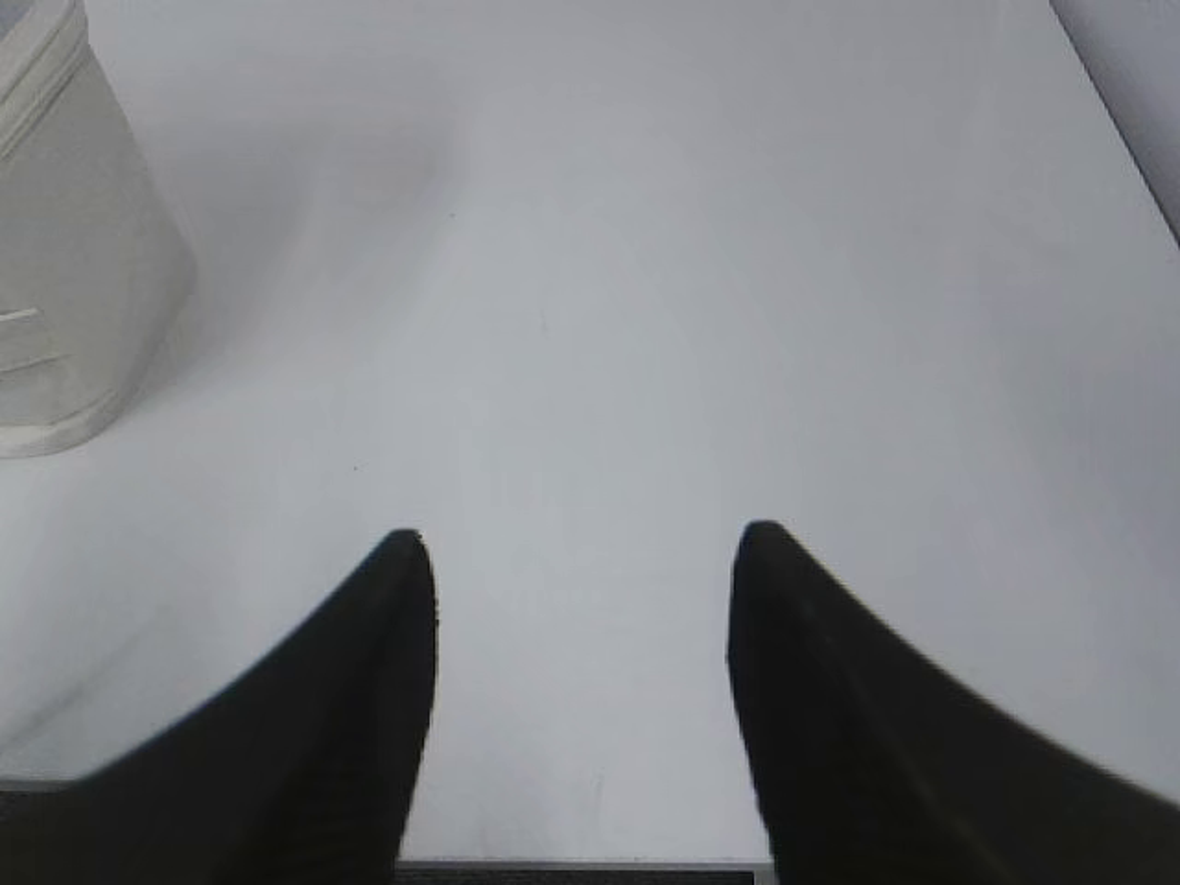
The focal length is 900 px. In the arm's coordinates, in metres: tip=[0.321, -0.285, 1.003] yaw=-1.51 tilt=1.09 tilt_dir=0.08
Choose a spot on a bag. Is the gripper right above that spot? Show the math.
Bag: pixel (74, 240)
Going straight down, the gripper lands: below the image
Error right in the image ≈ -0.192 m
Error up in the image ≈ 0.210 m
Image right, in the arm's axes = (cos(yaw), sin(yaw)) = (cos(-1.51), sin(-1.51)) = (0.061, -0.998)
Image up, in the arm's axes = (-sin(yaw), cos(yaw)) = (0.998, 0.061)
Move = error right * image right + error up * image up = -0.192 * (0.061, -0.998) + 0.210 * (0.998, 0.061) = (0.198, 0.204) m
New position = tip + move = (0.321, -0.285) + (0.198, 0.204) = (0.519, -0.081) m
Length of the move = sqrt(0.198^2 + 0.204^2) = 0.284 m
Lined up (within 0.02 m)? 0.284 >= 0.02, so no
